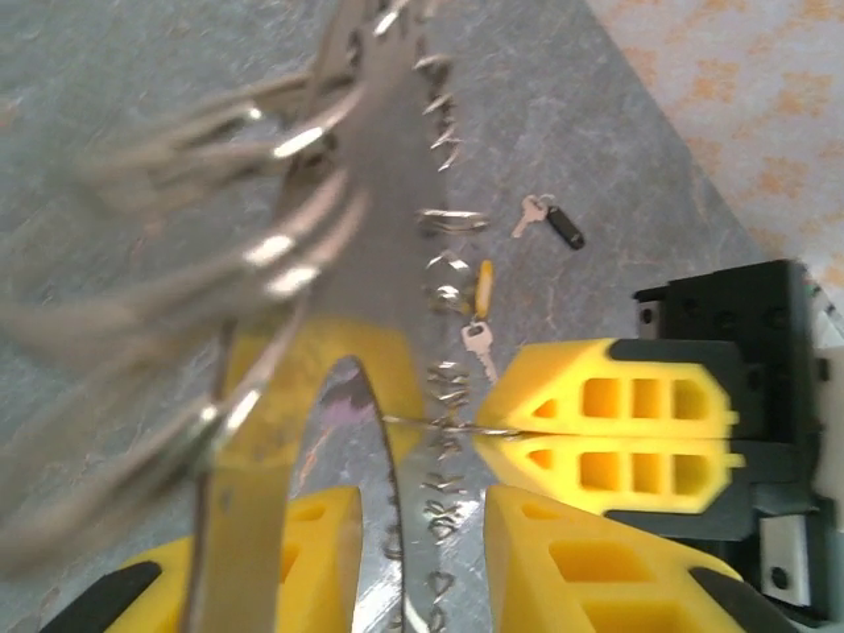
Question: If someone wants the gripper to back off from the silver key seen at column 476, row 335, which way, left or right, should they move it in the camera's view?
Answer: left

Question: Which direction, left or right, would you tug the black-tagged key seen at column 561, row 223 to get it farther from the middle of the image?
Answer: right

